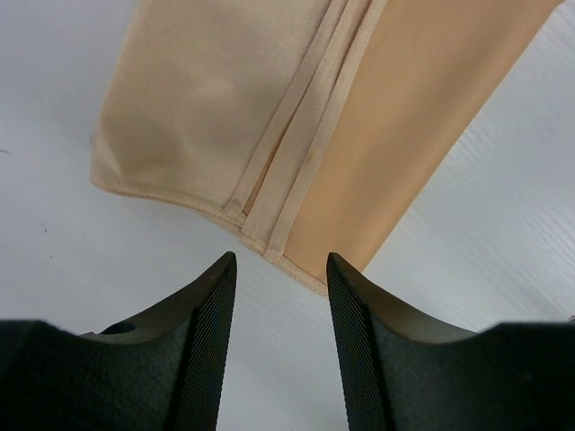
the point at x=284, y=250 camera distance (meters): 0.220
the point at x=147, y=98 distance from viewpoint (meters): 0.189
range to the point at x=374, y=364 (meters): 0.073
